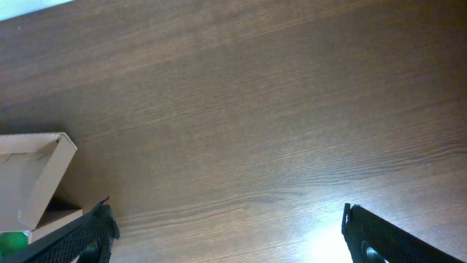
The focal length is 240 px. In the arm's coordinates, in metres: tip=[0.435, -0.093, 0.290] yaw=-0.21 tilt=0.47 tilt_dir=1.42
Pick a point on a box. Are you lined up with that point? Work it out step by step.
Box: at (36, 153)
Spot straight below the gripper: (237, 158)
Offset right in the picture ≈ -0.341 m
Offset up in the picture ≈ 0.006 m
Picture right, in the arm's axes = (cos(yaw), sin(yaw)) = (cos(-0.21), sin(-0.21)) = (0.978, -0.208)
Picture up, in the arm's axes = (-sin(yaw), cos(yaw)) = (0.208, 0.978)
Move = offset right * picture right + offset up * picture up = -0.341 * (0.978, -0.208) + 0.006 * (0.208, 0.978) = (-0.332, 0.077) m
Target = tip + move = (0.435, -0.093) + (-0.332, 0.077) = (0.103, -0.016) m
Distance to move = sqrt((-0.332)^2 + 0.077^2) = 0.341 m
Lined up (within 0.02 m)? 0.341 >= 0.02, so no
